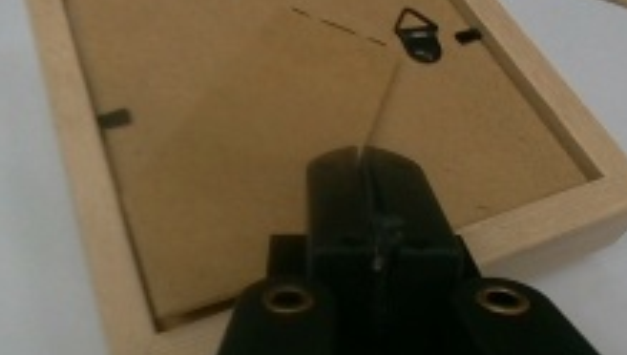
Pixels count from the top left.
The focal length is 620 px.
distance camera point (x=433, y=310)
Report lengths in centimetres. Use a full sentence.
The distance from the camera to point (x=433, y=310) is 7.8 centimeters.
distance camera point (x=244, y=253)
Report lengths in centimetres. Use a full sentence.
The distance from the camera to point (x=244, y=253) is 12.2 centimeters.
distance camera point (x=525, y=181)
Report lengths in centimetres. Use a full sentence.
The distance from the camera to point (x=525, y=181) is 14.2 centimeters.
